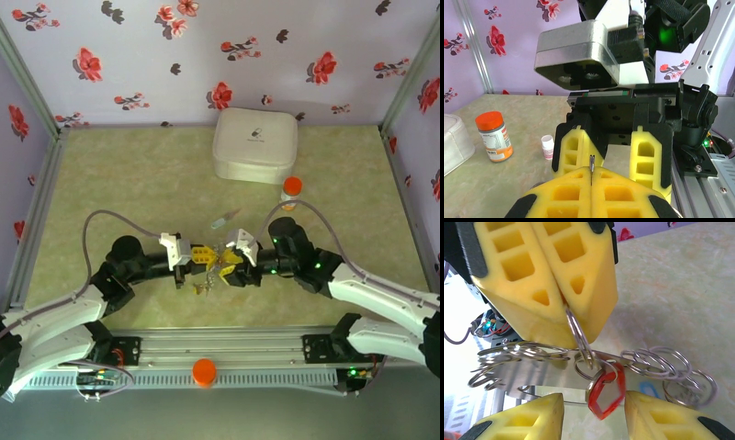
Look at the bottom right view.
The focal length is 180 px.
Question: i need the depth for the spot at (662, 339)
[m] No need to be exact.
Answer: Around 0.30 metres

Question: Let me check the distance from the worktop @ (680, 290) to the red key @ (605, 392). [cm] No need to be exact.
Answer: Around 36 centimetres

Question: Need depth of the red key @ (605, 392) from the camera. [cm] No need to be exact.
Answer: Around 9 centimetres

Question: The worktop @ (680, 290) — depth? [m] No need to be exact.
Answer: Around 0.37 metres

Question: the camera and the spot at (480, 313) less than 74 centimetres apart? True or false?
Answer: True

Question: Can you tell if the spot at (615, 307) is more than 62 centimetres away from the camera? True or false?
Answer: False

